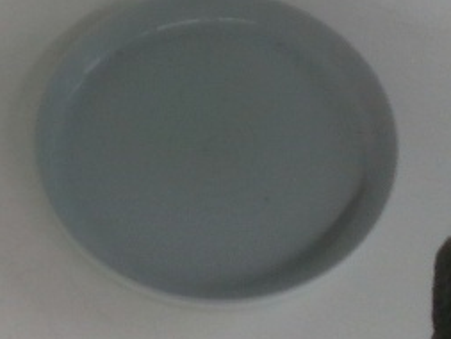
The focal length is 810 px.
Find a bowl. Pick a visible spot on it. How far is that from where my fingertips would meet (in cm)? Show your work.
Where the fingertips would meet: pixel (193, 310), depth ≈ 11.9 cm
Bowl: pixel (216, 143), depth ≈ 43.9 cm
Ahead = object depth - fingertip depth = 43.9 - 11.9 = 32.0 cm
Right of the fingertips ≈ 2.3 cm
Down from the fingertips ≈ -0.8 cm
Distance = sqrt(ahead^2 + right^2 + down^2) = sqrt(32.0^2 + 2.3^2 + (-0.8)^2) = 32.1 cm
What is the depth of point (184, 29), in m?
0.488
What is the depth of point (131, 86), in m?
0.461
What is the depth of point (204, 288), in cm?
39.2
